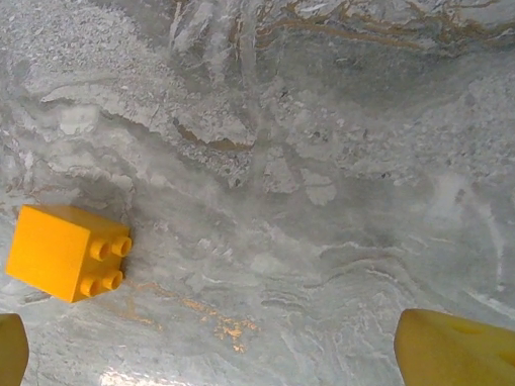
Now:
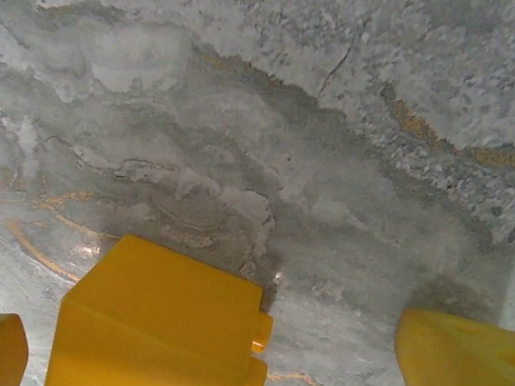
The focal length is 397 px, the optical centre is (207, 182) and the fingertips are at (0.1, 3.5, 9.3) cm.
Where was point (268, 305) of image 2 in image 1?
[133, 239]
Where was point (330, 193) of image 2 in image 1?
[157, 171]
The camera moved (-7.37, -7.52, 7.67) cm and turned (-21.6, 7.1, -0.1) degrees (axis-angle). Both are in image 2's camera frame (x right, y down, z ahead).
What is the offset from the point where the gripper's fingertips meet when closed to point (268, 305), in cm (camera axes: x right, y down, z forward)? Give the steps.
Match in image 1: (133, 239)
Lens distortion: small
Corrected for the turn = (133, 239) rotated by (21.6, -7.1, 0.1) degrees = (78, 86)
Parallax in y = 86 - 305 = -219 px
Pixels from centre = 86 - 182 = -96 px
Depth = (focal length * move down - pixels from centre * move ahead) / parallax = (397 * (-7.52) - (-96) * 7.67) / (-219) = (-2985.44 - (-736.32)) / (-219) = -2249.12 / (-219) = 10.3 cm
Right of the camera = (x - centre x) * depth / focal length = (268 - 207) * 10.3 / 397 = 1.6 cm
Down from the camera = (y - centre y) * depth / focal length = (305 - 182) * 10.3 / 397 = 3.2 cm
From the fingertips = (right, down, depth) - fingertips = (1.6, 3.2, 10.3) - (0.1, 3.5, 9.3) = (1.5, -0.3, 1.0) cm
If I closed now, would that point be between the fingertips? maybe
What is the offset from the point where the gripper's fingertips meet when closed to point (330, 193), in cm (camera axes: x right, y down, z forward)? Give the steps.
Match in image 1: (157, 171)
Lens distortion: small
Corrected for the turn = (157, 171) rotated by (21.6, -7.1, 0.1) degrees = (99, 9)
Parallax in x = 99 - 330 = -231 px
Pixels from centre = 99 - 207 = -108 px
Depth = (focal length * move right - pixels from centre * move ahead) / parallax = (397 * (-7.37) - (-108) * 7.67) / (-231) = (-2925.89 - (-828.36)) / (-231) = -2097.53 / (-231) = 9.1 cm
Right of the camera = (x - centre x) * depth / focal length = (330 - 207) * 9.1 / 397 = 2.8 cm
Down from the camera = (y - centre y) * depth / focal length = (193 - 182) * 9.1 / 397 = 0.3 cm
From the fingertips = (right, down, depth) - fingertips = (2.8, 0.3, 9.1) - (0.1, 3.5, 9.3) = (2.7, -3.2, -0.2) cm
If I closed now, would that point be between the fingertips? no
